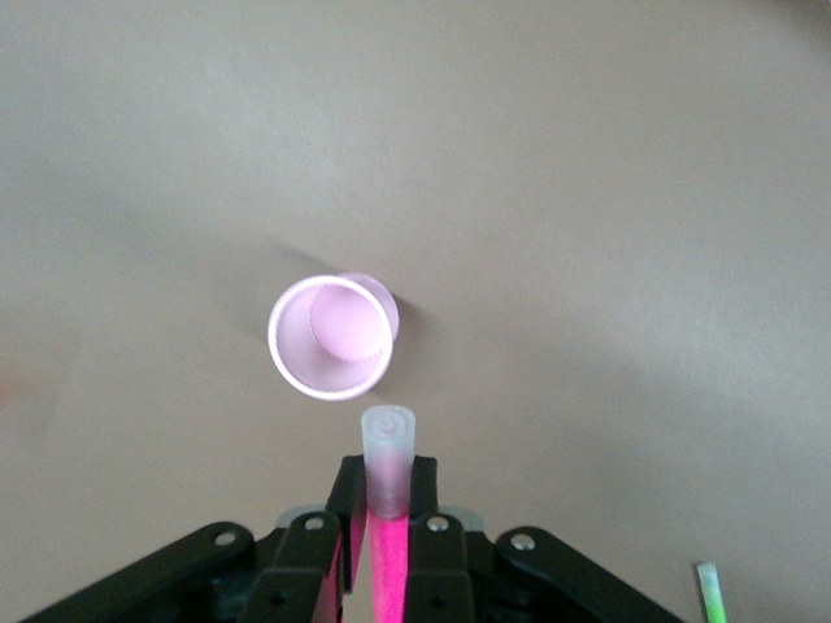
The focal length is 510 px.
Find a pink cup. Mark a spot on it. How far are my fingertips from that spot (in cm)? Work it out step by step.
Where the fingertips would meet: at (387, 507), depth ≈ 16.4 cm
Pink cup: at (333, 325), depth ≈ 45.5 cm
Forward = object depth - fingertip depth = 45.5 - 16.4 = 29.1 cm
Right of the fingertips ≈ -6.7 cm
Down from the fingertips ≈ -5.5 cm
Total distance = sqrt(forward^2 + right^2 + down^2) = sqrt(29.1^2 + (-6.7)^2 + (-5.5)^2) = 30.4 cm
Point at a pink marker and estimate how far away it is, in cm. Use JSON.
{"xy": [387, 427], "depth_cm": 14.4}
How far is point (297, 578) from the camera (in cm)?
9.2
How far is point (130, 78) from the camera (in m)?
0.439
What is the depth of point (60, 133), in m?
0.450
